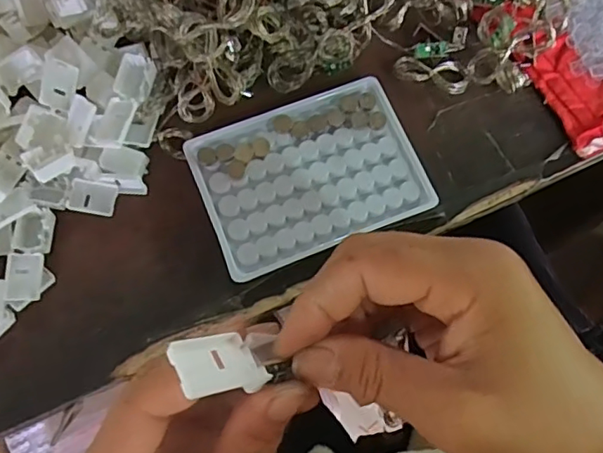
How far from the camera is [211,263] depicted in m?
0.321

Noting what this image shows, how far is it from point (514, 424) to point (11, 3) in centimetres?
34.1

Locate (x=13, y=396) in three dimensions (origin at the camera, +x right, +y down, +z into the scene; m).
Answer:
(-0.160, 0.094, 0.301)

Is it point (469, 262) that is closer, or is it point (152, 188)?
point (469, 262)

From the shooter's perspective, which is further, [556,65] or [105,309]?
[556,65]

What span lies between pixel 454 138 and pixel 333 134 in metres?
0.079

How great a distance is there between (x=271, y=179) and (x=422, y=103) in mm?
113

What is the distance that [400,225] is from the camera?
328 millimetres

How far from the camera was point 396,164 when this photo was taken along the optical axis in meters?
0.334

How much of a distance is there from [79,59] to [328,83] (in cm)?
15.5

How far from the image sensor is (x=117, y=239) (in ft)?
1.055

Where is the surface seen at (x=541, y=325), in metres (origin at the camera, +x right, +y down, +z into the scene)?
(0.079, 0.033, 0.179)

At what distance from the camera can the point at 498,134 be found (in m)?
0.347

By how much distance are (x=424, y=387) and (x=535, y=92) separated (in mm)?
252

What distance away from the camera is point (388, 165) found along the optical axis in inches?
13.14

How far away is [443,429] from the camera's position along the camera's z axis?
17.4 centimetres

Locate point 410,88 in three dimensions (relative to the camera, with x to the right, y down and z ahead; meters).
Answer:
(0.071, -0.090, 0.354)

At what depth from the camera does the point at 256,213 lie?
324 millimetres

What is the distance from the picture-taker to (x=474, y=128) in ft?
1.145

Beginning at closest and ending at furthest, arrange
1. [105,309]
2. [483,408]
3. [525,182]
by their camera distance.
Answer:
[483,408] → [105,309] → [525,182]

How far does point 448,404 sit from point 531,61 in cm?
26.2

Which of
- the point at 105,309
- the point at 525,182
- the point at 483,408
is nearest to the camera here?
the point at 483,408

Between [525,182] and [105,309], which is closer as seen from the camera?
[105,309]
